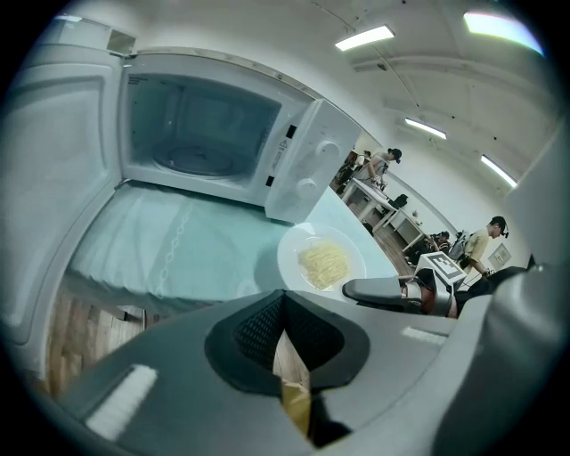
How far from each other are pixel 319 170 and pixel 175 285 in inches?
11.30

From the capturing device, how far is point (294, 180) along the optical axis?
240mm

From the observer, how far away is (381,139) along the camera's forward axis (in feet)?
11.983

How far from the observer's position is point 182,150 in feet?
0.951

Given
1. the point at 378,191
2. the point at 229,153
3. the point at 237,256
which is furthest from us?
the point at 378,191

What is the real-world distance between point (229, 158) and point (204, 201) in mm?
184

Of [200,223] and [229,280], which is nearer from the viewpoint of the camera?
[229,280]

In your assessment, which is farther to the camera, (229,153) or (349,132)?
(229,153)

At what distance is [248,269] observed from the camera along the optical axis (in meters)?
0.203

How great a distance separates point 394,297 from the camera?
126 mm

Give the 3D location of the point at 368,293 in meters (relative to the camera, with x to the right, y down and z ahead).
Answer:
(0.111, 0.091, 0.150)

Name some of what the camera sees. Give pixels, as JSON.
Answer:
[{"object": "plate", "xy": [322, 261]}]

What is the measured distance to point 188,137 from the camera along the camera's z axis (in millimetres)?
324

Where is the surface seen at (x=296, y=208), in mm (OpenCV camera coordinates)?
(25, -36, 289)

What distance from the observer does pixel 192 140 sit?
1.092ft

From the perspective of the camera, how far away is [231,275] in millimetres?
183

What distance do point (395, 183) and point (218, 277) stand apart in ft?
18.551

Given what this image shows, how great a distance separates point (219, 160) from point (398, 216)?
524.3 centimetres
